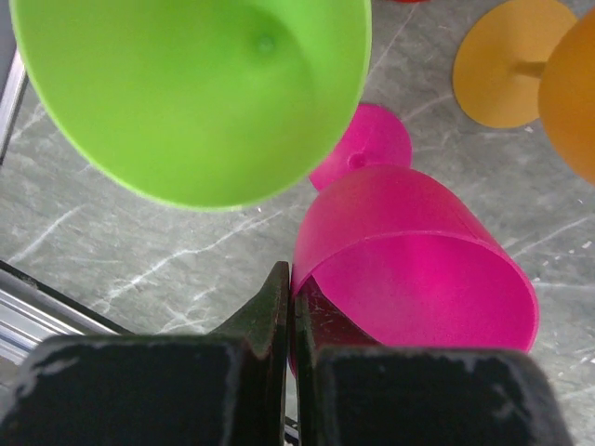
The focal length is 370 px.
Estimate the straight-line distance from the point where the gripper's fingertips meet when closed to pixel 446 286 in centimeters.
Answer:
6.6

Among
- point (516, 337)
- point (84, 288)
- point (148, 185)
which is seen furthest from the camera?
point (84, 288)

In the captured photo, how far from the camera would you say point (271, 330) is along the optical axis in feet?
0.27

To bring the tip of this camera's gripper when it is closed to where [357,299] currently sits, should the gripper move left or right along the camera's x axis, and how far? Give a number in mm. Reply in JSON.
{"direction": "right", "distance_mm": 27}

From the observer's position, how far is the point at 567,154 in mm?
133

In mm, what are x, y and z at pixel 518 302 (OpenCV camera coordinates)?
(76, 26, 124)

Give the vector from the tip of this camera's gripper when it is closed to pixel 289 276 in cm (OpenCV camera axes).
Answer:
(-0.4, -0.1, -2.1)

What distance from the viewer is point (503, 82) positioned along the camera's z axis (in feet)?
0.74

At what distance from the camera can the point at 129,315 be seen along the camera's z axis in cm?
34.8

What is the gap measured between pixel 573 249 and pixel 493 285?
0.20 metres

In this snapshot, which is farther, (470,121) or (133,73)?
(470,121)

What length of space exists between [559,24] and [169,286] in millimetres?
339

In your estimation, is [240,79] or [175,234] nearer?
[240,79]

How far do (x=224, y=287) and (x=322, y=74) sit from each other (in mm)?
228

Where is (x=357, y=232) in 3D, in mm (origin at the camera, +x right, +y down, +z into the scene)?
(18, 2, 106)

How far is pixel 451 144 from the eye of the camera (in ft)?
0.82

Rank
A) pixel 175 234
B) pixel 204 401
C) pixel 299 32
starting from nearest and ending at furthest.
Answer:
pixel 204 401 → pixel 299 32 → pixel 175 234

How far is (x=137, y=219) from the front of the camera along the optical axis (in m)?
0.30

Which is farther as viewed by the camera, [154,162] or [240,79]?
[240,79]

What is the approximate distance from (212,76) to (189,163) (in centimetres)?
6.4

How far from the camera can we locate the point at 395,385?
31mm

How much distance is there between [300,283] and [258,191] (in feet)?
0.10

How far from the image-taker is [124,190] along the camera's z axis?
0.29 meters

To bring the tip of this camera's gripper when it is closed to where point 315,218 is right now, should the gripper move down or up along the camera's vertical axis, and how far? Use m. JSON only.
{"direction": "up", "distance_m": 0.021}

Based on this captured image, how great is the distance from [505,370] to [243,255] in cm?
28.1

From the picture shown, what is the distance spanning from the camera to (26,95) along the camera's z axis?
0.850ft

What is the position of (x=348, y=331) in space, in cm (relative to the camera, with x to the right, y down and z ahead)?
(1.1, 2.4, 8.1)
